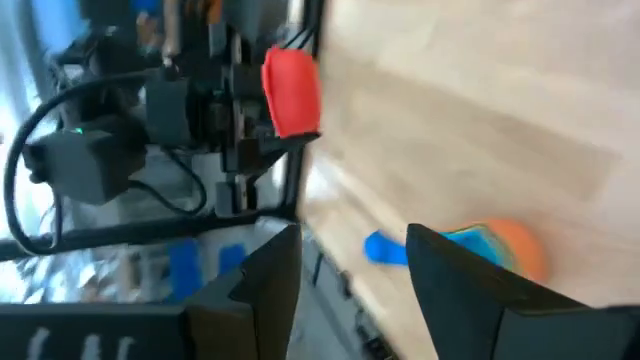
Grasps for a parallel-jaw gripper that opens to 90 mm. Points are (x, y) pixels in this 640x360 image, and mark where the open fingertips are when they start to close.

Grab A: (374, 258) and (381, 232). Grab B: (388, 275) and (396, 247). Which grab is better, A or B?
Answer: A

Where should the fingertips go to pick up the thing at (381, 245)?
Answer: [[375, 223], [382, 270]]

